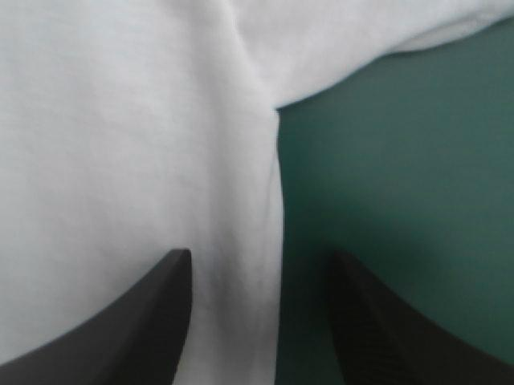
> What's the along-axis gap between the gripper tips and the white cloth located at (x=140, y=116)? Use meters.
roughly 0.016 meters
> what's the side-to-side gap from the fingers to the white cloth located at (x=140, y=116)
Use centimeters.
left by 3.7 centimeters
